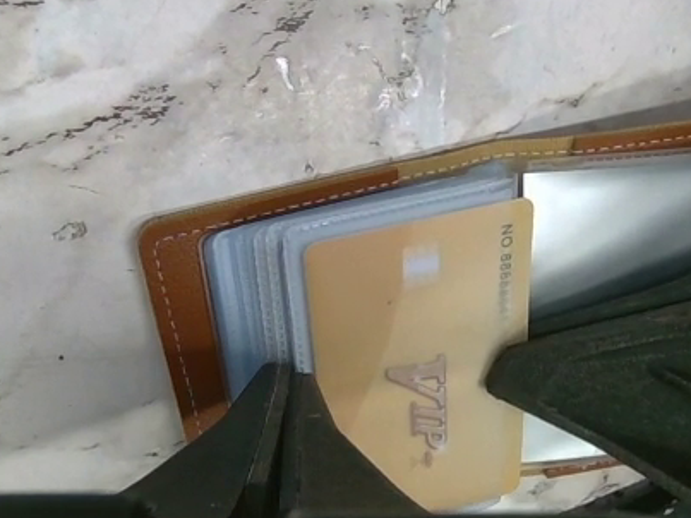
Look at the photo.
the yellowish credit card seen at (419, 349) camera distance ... 15.7 cm
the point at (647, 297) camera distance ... 16.0 cm
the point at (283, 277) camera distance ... 13.9 cm
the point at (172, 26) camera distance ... 11.9 cm
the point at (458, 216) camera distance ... 14.7 cm
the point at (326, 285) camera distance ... 14.2 cm
